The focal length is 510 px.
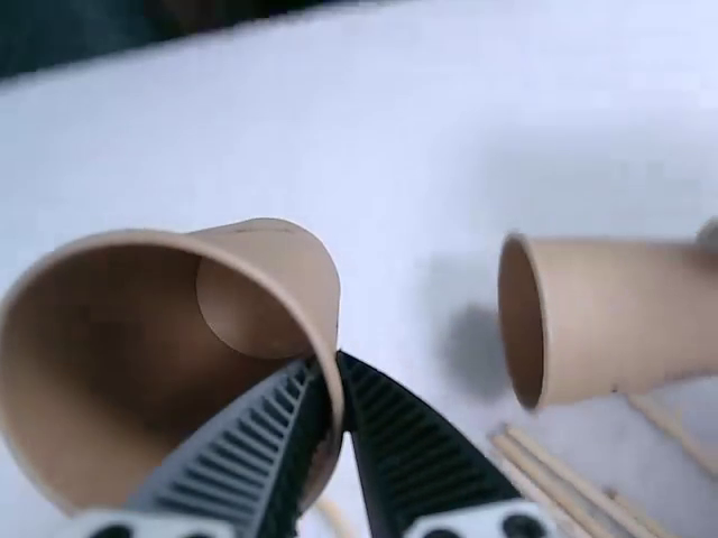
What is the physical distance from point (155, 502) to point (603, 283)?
142 mm

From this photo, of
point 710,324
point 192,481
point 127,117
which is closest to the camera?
point 192,481

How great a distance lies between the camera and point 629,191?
23.5cm

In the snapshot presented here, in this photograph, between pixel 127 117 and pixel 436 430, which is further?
pixel 127 117

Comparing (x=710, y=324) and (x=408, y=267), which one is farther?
(x=408, y=267)

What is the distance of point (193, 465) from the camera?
0.092 m

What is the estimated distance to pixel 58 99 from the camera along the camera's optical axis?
1.075ft

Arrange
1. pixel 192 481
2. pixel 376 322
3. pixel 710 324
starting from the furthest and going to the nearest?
pixel 376 322, pixel 710 324, pixel 192 481

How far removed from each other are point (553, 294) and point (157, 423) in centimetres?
12.8

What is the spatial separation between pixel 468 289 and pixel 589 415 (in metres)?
0.070

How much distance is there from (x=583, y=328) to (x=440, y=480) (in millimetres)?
94

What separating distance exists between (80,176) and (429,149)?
0.664 ft

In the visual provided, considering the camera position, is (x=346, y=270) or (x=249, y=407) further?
(x=346, y=270)

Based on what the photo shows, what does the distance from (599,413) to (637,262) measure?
0.073m

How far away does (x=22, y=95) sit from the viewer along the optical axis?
0.337 m

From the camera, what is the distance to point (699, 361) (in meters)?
0.167

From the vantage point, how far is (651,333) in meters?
0.162

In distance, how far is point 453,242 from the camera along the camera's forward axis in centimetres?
24.0

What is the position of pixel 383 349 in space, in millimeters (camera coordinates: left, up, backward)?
(-16, -39, -231)

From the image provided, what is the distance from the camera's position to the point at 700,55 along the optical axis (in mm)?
251

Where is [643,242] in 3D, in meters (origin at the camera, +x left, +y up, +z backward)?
(-0.104, 0.007, -0.179)

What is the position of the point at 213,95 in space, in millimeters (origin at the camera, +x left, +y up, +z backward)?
(78, 98, -300)

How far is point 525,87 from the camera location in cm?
26.1
